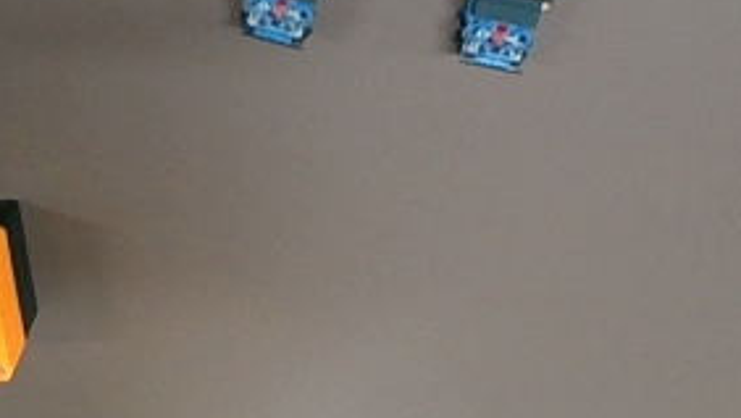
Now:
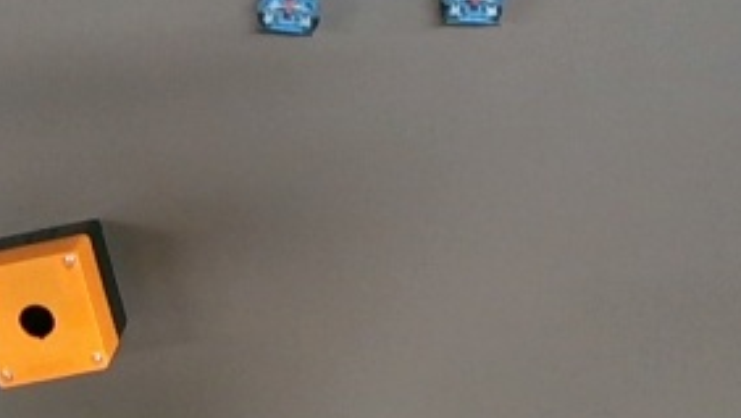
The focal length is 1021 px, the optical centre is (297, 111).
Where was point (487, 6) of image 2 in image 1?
[511, 50]
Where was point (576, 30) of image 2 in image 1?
[602, 82]
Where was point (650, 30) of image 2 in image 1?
[682, 96]
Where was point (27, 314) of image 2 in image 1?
out of view
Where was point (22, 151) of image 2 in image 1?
out of view
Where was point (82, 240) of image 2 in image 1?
out of view
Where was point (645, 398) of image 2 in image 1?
out of view
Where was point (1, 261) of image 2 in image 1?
out of view
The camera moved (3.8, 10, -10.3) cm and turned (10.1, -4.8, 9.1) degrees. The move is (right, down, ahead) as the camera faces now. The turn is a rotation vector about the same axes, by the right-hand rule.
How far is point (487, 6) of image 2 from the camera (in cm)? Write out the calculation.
Match in image 1: (511, 50)
Lens distortion: small
Without the rotation = (511, 50) rotated by (-10.1, 4.8, -9.1) degrees = (604, 190)
Shift in y = 190 - 6 = 184 px
Pixels from centre = 190 - 111 = 79 px
Depth = (focal length × move down - pixels from centre × move ahead) / shift = (1021 × 10 - 79 × (-10.3)) / 184 = (10210 - (-813.7)) / 184 = 11023.7 / 184 = 59.9 cm
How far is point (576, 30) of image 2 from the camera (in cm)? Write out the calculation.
Match in image 1: (602, 82)
Lens distortion: small
Without the rotation = (602, 82) rotated by (-10.1, 4.8, -9.1) degrees = (706, 207)
Shift in y = 207 - 30 = 177 px
Pixels from centre = 207 - 111 = 96 px
Depth = (focal length × move down - pixels from centre × move ahead) / shift = (1021 × 10 - 96 × (-10.3)) / 177 = (10210 - (-988.8)) / 177 = 11198.8 / 177 = 63.3 cm
